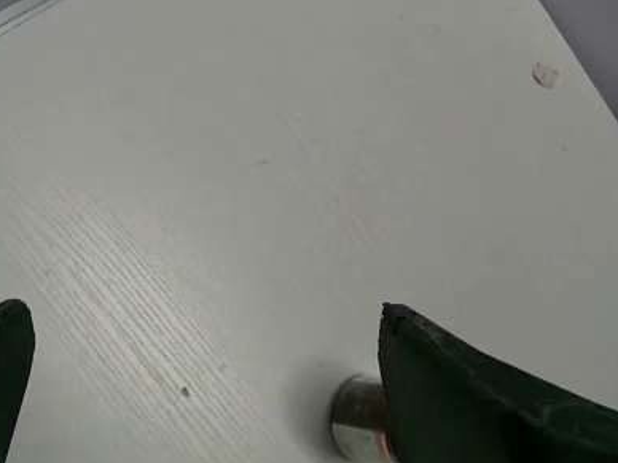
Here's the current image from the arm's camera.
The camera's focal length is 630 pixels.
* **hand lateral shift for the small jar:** 9.2 centimeters to the right
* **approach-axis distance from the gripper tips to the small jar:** 9.3 centimeters
